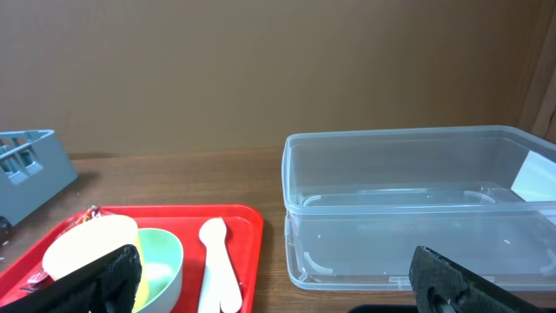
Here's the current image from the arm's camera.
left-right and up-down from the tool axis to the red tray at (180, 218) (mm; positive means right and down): -142, 185
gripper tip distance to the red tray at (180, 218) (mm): 352
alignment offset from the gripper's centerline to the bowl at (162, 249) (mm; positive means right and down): -130, 160
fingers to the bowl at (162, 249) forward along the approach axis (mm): 176
